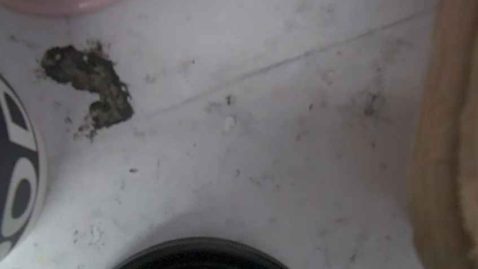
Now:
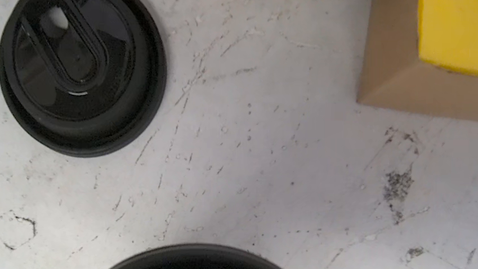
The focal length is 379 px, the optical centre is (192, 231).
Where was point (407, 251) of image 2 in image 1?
out of view
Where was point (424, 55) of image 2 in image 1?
out of view
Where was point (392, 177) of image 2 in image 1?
out of view
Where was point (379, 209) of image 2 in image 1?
out of view
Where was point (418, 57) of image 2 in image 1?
out of view
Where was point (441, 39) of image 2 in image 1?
out of view
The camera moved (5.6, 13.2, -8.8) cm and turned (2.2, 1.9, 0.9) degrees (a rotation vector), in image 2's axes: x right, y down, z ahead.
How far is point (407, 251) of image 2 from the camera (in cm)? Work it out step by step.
In image 1: out of view, so can't triangulate
Estimated depth ~ 21.3 cm
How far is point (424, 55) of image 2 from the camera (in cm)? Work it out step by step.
In image 1: out of view, so can't triangulate
Estimated depth ~ 15.5 cm
